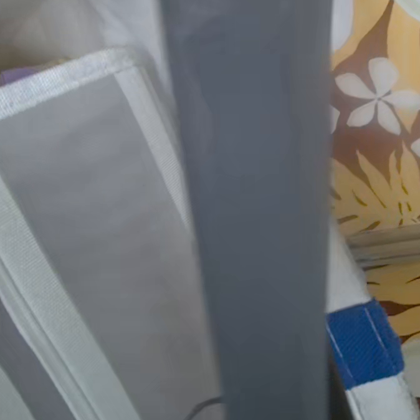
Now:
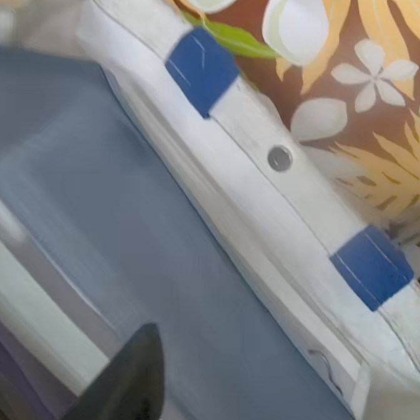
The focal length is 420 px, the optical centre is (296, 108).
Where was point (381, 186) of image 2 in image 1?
[346, 202]
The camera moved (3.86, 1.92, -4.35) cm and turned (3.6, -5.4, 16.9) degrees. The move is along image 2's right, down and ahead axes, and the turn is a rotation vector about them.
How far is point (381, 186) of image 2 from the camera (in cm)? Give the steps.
In image 1: (346, 202)
Lens distortion: small, but non-square pixels can throw off triangulation
Depth ≈ 61.6 cm
